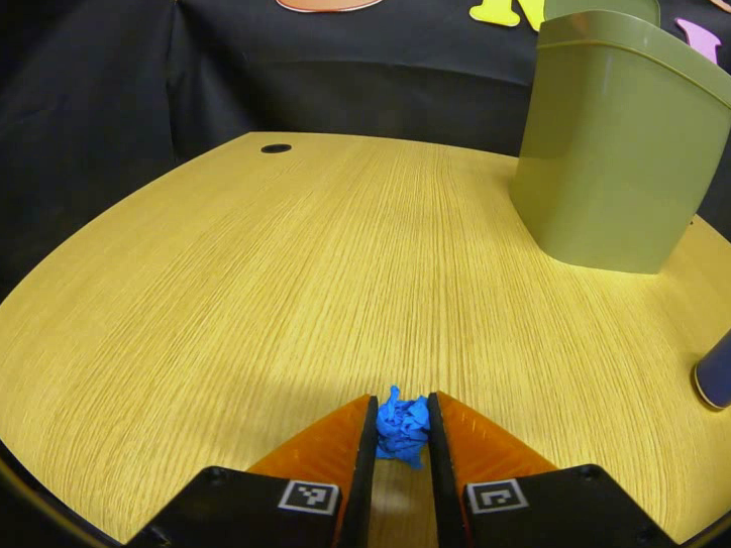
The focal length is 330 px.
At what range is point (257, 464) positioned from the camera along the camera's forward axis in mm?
84

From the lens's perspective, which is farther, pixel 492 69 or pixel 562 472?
pixel 492 69

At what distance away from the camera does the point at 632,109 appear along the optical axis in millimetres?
147

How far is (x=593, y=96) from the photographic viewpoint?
0.159 meters

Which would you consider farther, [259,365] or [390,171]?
[390,171]

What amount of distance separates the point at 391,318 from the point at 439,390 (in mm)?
58

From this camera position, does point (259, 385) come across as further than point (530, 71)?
No

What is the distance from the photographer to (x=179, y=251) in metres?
0.240

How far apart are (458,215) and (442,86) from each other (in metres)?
0.407

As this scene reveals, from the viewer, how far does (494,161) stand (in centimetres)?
48.2

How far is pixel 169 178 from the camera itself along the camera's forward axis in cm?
38.6

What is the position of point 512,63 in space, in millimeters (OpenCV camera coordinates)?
(273, -480, 461)

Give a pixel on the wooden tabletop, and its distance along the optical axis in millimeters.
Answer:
(249, 284), 212 millimeters

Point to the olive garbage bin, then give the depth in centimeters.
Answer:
(617,153), 17.6 centimeters

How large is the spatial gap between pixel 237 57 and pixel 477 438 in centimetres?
74.6

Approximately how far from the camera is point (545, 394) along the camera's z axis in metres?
0.144

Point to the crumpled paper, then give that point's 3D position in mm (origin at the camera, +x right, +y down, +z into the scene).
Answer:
(401, 426), at (13, 73, 122)

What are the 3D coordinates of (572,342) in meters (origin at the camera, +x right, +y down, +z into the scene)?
(0.131, 0.051, 0.172)

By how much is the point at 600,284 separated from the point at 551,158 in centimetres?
13.1

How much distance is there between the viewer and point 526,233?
0.931 feet
